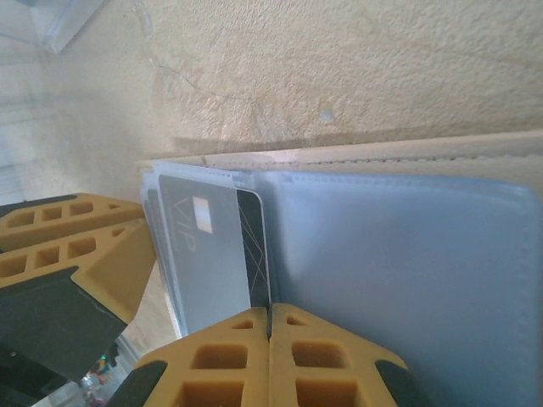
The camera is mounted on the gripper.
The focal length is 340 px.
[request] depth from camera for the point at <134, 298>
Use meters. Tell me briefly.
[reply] Depth: 0.138 m.
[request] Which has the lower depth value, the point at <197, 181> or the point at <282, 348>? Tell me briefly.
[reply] Closer: the point at <282, 348>
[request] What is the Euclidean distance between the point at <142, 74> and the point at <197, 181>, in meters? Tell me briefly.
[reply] Straight line: 0.053 m.
